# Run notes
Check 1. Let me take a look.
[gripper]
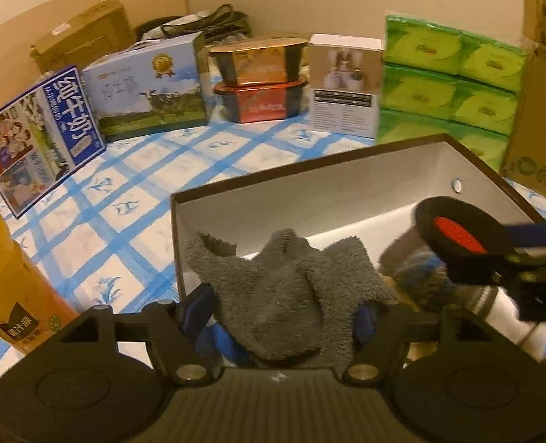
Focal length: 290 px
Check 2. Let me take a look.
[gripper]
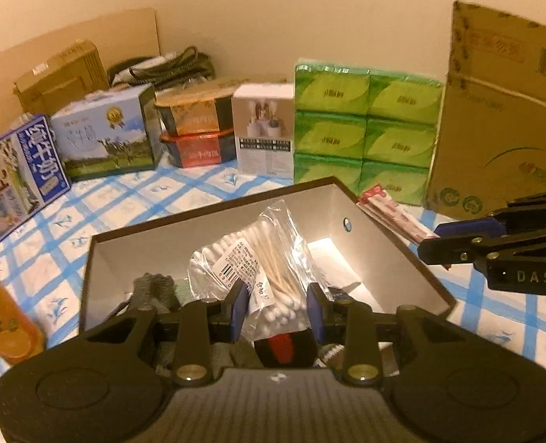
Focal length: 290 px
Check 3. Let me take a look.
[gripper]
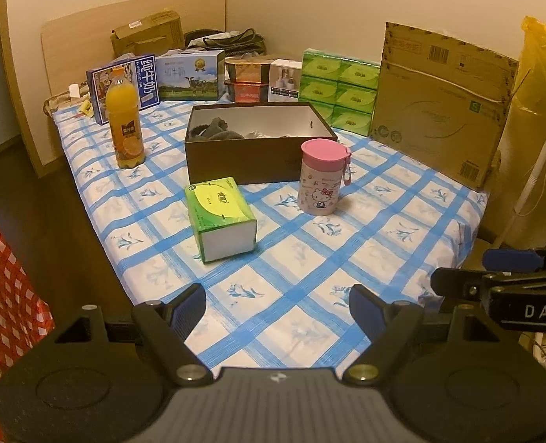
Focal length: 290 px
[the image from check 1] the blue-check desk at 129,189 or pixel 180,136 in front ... the blue-check desk at 129,189
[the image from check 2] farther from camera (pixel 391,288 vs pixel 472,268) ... pixel 472,268
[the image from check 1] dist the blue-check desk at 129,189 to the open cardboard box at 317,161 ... 354 mm
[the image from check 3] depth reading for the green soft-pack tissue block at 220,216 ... 471 mm
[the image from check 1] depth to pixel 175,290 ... 325 mm
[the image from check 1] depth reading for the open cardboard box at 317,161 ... 293 mm
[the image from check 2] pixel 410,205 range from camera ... 532 mm
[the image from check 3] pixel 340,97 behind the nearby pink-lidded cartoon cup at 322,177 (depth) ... 342 mm
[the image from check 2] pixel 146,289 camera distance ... 278 mm
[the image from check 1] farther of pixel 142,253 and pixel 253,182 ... pixel 142,253
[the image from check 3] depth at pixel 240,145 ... 607 mm
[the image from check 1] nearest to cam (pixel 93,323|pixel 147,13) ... pixel 93,323
